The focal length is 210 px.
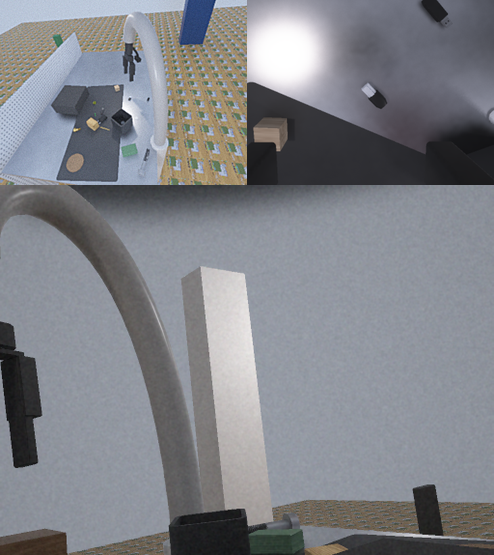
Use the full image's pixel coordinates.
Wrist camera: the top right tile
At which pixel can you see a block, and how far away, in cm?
(271,131), 24.7 cm

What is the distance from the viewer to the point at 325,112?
0.913ft

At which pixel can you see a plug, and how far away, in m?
(374, 96), 0.265 m

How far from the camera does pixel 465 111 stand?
29.4 cm

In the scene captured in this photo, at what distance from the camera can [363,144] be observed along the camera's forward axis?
29.6cm

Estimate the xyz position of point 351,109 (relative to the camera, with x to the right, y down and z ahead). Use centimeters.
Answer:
(-2.6, 2.3, 28.0)

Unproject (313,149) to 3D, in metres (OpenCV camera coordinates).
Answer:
(-0.080, 0.080, 0.293)

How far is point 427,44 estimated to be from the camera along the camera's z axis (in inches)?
10.38

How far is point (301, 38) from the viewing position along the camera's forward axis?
248mm

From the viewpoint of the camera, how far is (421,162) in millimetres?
311

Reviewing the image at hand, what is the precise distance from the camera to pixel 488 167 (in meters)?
0.279

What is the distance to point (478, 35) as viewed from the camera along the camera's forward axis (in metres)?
0.266
